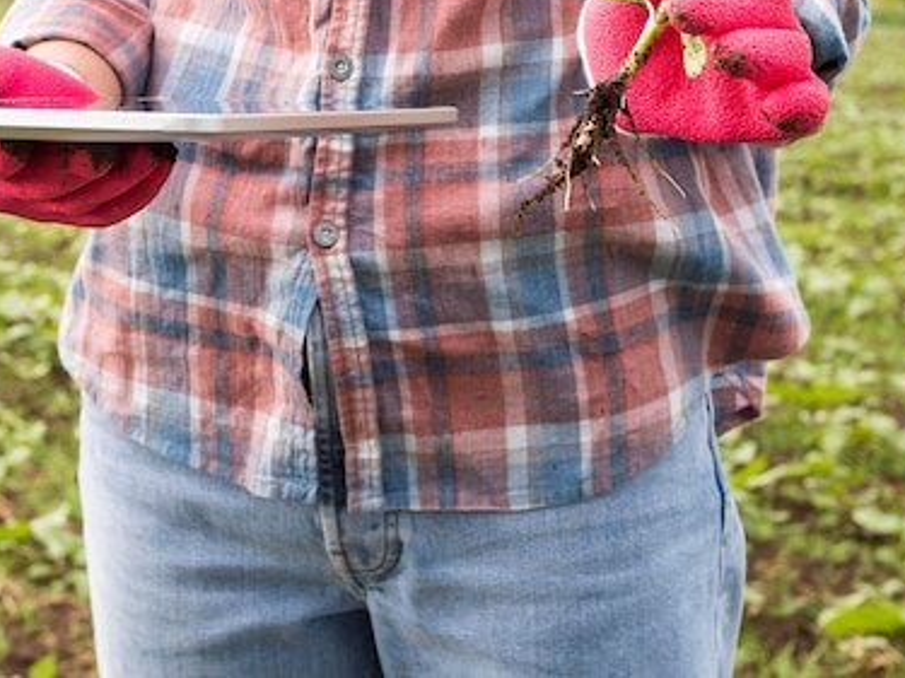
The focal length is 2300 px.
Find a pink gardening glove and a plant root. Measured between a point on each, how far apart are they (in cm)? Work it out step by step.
Pink gardening glove: at (713, 10), depth ≈ 88.4 cm
Plant root: at (585, 143), depth ≈ 95.2 cm
Offset across the image ≈ 6.7 cm
Depth offset = 95.2 - 88.4 = 6.8 cm
Straight-line distance = √(offset across the image² + depth offset²) = √(6.7² + 6.8²) = 9.5 cm
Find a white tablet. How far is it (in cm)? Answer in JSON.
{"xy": [107, 119], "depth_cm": 87.6}
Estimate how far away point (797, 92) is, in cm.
88.3
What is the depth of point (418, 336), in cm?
101.3
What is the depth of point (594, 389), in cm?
101.4
